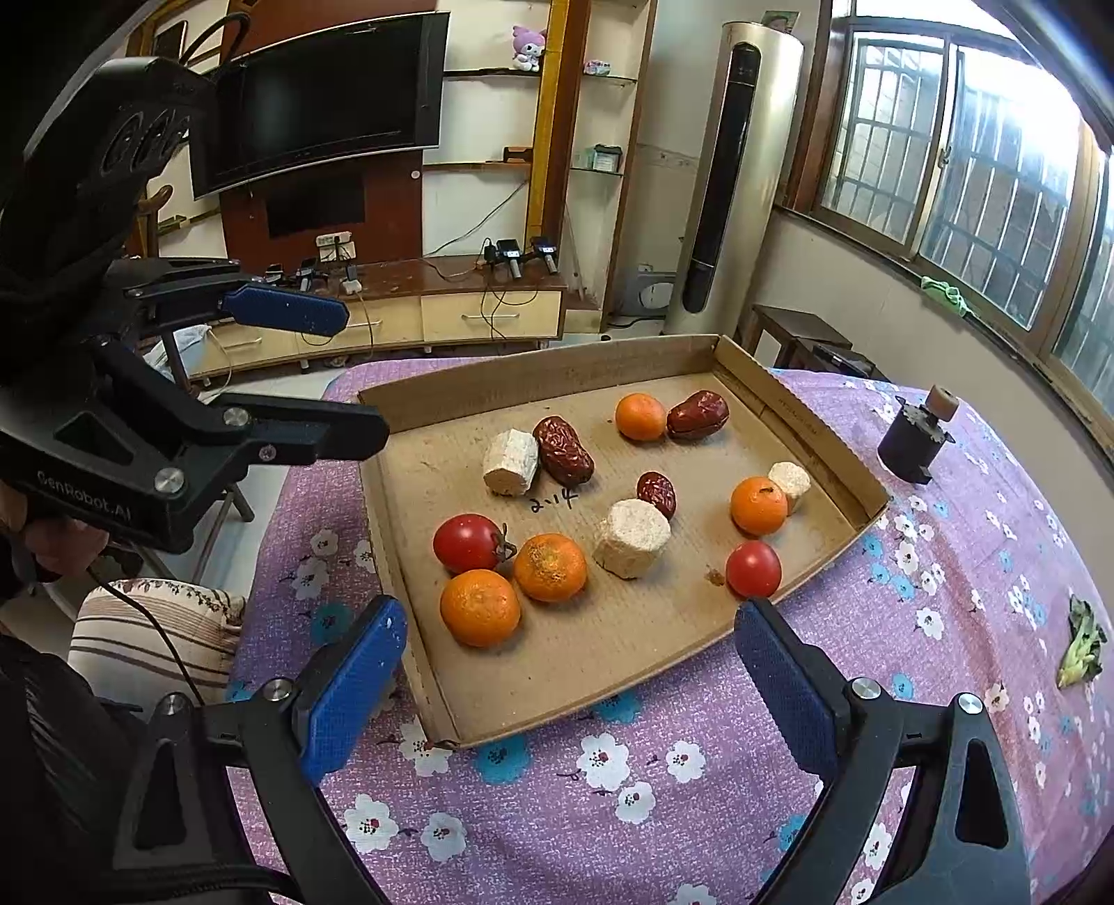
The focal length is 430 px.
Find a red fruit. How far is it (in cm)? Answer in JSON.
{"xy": [752, 570], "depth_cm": 20.2}
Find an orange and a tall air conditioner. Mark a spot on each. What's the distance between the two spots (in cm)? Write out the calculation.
Orange: at (481, 610), depth ≈ 16.8 cm
Tall air conditioner: at (725, 268), depth ≈ 165.2 cm
Gap in the image plane ≈ 123.3 cm
Depth gap = 165.2 − 16.8 = 148.4 cm
Total distance = √(gap in the image plane² + depth gap²) = √(123.3² + 148.4²) = 192.9 cm
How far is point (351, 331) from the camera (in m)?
1.539
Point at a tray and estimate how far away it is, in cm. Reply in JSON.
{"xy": [570, 655], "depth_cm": 18.5}
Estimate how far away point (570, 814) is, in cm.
13.5
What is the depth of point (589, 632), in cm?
19.4
